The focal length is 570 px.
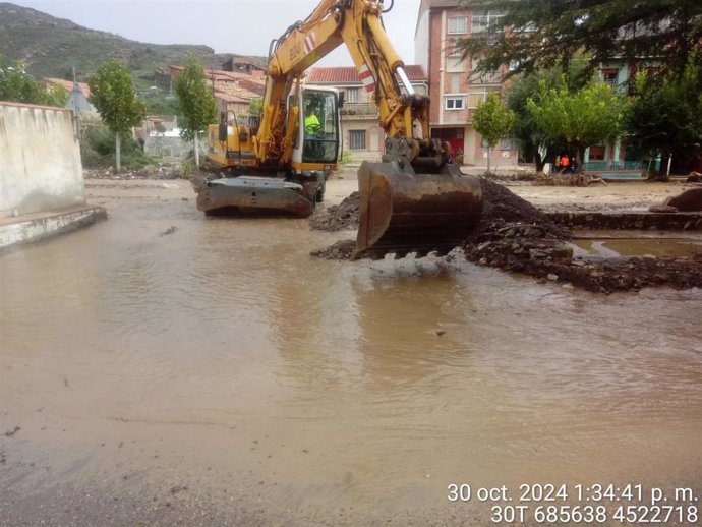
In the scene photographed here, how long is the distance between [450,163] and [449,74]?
108ft

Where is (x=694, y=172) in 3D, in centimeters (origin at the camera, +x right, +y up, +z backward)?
(1629, 432, -2686)

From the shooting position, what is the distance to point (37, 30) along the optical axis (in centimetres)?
7738

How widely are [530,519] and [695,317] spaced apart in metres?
3.71

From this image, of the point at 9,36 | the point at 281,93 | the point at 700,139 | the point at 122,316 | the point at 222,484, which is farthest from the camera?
the point at 9,36

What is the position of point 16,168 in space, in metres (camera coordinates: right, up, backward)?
(-5.58, 1.59, -9.46)

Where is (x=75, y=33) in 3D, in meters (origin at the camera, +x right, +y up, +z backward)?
(-38.42, 32.17, -79.06)

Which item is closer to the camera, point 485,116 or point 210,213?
point 210,213

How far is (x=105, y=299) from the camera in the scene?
19.6 ft

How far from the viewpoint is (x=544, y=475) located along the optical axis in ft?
9.30

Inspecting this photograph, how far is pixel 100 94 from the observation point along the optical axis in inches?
906

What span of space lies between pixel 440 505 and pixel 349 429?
31.8 inches

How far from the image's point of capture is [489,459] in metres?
2.97

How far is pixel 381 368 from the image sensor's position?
4184 millimetres

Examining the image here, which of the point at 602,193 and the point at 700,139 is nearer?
the point at 602,193

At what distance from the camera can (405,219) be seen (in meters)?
5.92

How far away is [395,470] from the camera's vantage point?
2881 mm

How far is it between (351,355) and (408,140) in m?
2.71

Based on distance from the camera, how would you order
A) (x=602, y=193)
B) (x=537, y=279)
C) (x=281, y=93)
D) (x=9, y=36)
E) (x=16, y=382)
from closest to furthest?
1. (x=16, y=382)
2. (x=537, y=279)
3. (x=281, y=93)
4. (x=602, y=193)
5. (x=9, y=36)

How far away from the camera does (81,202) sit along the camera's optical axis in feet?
37.6

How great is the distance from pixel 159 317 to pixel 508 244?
4.63 meters

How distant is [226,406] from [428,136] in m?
4.12

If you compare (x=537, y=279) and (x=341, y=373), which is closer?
(x=341, y=373)
